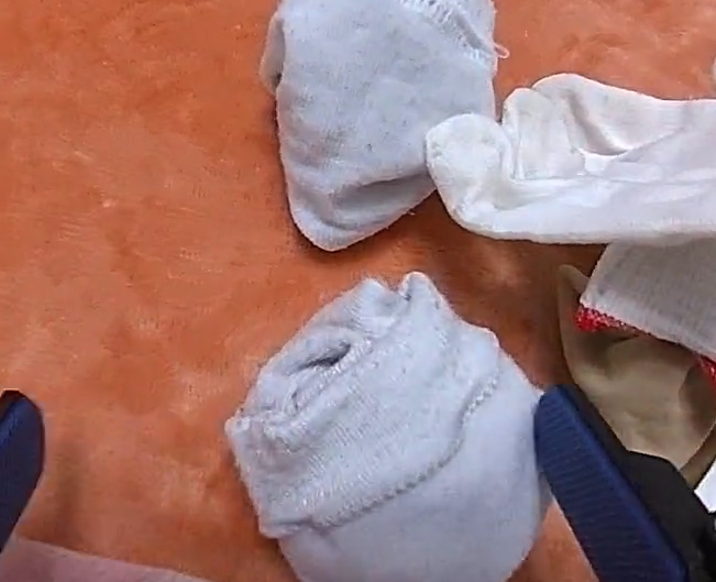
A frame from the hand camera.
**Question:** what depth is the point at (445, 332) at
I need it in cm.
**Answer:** 12.1 cm.

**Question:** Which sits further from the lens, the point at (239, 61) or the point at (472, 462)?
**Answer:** The point at (239, 61).

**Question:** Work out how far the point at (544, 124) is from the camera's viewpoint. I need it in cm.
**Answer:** 15.7 cm.

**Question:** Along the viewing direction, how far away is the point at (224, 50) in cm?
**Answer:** 16.6 cm.

